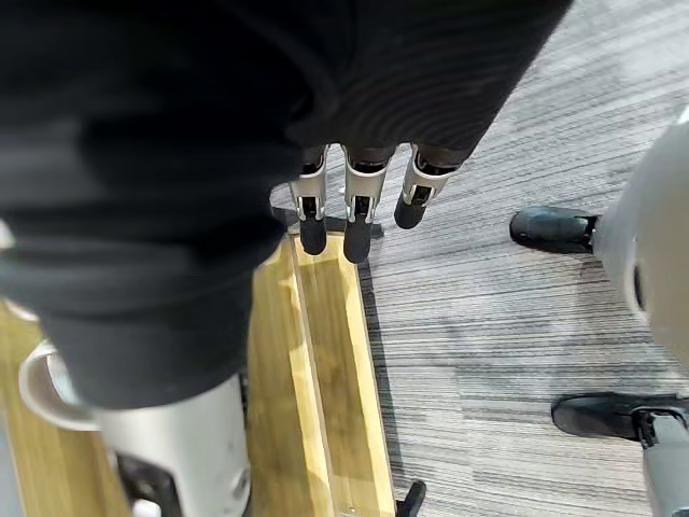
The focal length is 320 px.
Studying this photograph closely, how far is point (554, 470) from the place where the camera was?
0.53m

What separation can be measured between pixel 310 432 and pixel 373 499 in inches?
10.41

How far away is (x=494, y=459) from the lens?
1.872 ft

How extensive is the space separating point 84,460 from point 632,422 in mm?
716

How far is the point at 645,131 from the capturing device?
1.439 ft

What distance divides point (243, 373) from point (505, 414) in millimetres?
625

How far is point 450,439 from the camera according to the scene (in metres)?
0.61

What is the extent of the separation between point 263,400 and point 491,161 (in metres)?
0.52

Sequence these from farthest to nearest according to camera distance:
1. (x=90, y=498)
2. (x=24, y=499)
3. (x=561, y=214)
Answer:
(x=561, y=214) > (x=90, y=498) > (x=24, y=499)

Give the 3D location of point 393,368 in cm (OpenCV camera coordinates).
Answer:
(11.7, 19.8, 65.4)

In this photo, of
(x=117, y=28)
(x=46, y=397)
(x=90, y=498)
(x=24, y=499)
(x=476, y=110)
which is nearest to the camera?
(x=117, y=28)

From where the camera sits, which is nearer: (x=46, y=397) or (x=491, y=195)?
(x=46, y=397)

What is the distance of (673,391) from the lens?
444 millimetres

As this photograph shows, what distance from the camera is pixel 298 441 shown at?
431 mm

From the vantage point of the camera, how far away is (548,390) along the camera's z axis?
52.3cm

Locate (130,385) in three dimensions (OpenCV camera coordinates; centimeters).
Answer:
(-3.0, 1.7, 4.8)

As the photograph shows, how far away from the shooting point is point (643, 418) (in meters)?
0.43

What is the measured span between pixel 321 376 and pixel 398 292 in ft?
0.71

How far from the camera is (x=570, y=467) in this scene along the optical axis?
515 millimetres

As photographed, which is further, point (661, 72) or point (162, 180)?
point (661, 72)

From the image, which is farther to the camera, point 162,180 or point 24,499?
point 24,499

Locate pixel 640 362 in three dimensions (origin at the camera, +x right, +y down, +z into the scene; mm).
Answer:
(440, 132, 462)

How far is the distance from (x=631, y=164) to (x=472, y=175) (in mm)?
211
